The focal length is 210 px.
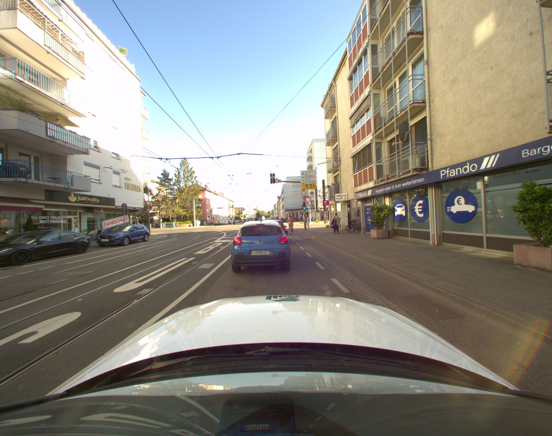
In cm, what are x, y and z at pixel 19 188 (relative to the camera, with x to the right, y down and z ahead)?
(-1552, -167, 1231)

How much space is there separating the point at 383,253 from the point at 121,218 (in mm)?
25999

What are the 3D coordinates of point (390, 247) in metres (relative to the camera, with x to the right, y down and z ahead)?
(4.42, 1.22, 8.24)

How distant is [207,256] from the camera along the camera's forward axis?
28.9 ft

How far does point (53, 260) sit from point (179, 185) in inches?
2196

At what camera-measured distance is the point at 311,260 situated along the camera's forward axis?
7.45 meters

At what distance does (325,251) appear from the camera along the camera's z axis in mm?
9143

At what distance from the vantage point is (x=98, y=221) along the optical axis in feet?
64.7

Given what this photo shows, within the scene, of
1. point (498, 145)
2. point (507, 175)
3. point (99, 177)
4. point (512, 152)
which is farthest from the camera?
point (99, 177)

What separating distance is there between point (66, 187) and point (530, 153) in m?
21.8

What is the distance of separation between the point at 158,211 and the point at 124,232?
6002 cm

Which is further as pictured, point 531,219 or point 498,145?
point 498,145

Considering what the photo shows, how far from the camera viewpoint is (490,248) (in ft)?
20.6

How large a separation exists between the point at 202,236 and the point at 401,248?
16.9 m

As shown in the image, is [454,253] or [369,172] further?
[369,172]

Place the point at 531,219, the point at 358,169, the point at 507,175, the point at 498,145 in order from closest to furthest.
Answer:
the point at 531,219 < the point at 498,145 < the point at 507,175 < the point at 358,169

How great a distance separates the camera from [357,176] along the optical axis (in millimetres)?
13960

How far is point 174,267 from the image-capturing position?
6800mm

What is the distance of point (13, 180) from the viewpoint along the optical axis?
36.6ft

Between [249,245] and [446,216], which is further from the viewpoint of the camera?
[446,216]

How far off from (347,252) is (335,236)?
5552 mm

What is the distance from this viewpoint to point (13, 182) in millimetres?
11299

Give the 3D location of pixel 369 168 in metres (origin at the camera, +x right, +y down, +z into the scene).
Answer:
(5.33, -2.82, 12.29)
